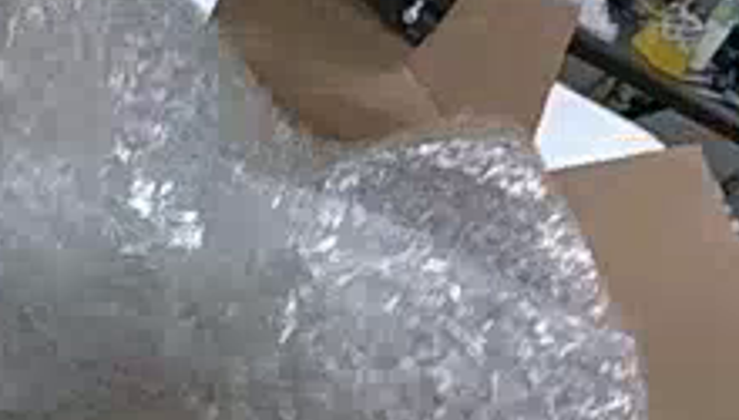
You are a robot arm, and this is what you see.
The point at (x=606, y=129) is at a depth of 723 mm.
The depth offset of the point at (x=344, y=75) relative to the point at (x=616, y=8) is -1084 mm.
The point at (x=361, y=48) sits 305 mm from the camera.
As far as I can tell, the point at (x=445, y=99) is 300 mm from the camera.
